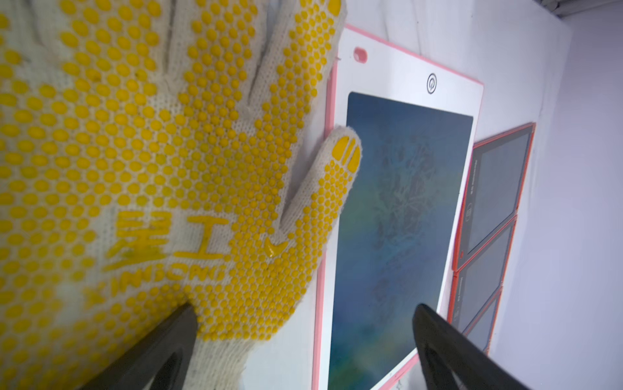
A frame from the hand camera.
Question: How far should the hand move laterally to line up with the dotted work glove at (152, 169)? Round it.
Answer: Probably 0.05 metres left.

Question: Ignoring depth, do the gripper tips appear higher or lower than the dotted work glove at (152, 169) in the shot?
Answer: The gripper tips are lower in the shot.

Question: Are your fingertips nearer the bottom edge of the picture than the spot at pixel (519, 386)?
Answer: No.

